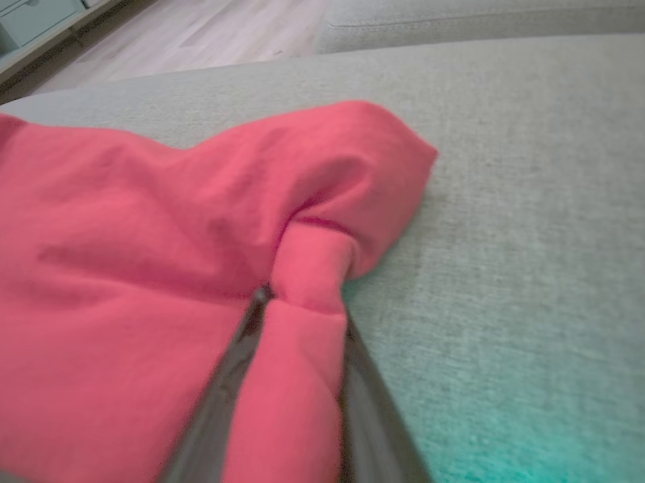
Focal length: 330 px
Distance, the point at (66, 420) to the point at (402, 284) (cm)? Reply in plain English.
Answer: My estimate is 9.2 cm.
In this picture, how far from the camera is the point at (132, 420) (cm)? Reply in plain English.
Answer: Estimated at 6.7 cm.
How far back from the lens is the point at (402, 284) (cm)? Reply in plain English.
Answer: Somewhere near 9.8 cm.
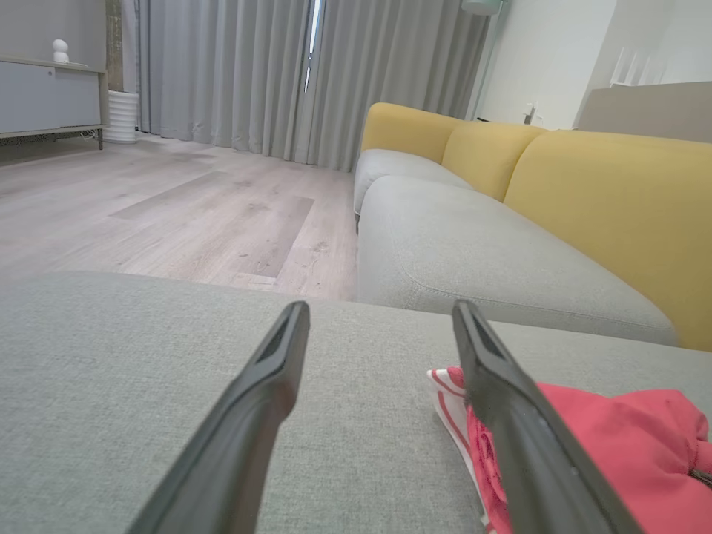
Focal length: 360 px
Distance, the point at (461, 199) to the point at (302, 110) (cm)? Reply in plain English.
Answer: My estimate is 264.6 cm.
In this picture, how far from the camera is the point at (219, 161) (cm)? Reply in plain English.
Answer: Estimated at 287.7 cm.
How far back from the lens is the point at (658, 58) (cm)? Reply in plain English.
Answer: Somewhere near 151.4 cm.
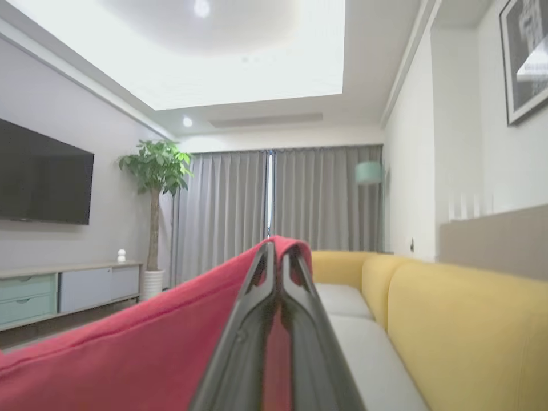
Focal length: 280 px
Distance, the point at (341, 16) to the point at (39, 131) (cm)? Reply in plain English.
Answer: My estimate is 259.5 cm.
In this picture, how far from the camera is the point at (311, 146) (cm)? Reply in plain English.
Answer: Estimated at 382.1 cm.
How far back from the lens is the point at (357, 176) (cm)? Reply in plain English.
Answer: Somewhere near 317.6 cm.
